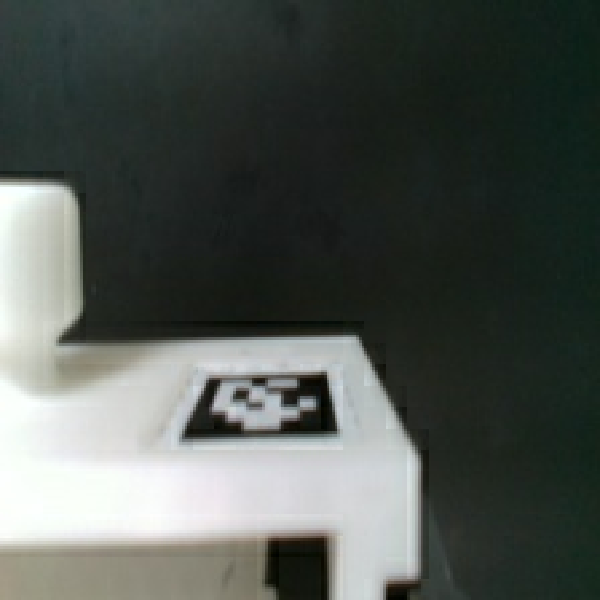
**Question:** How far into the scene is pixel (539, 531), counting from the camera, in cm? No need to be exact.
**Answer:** Around 15 cm.

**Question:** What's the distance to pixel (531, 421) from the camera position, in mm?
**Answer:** Around 149 mm.

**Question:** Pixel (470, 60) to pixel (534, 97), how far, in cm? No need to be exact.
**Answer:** Around 2 cm.

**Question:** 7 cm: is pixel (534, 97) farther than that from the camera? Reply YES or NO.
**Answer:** YES.

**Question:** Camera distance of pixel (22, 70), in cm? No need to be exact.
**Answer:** Around 13 cm.

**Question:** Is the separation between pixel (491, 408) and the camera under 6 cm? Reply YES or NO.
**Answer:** NO.

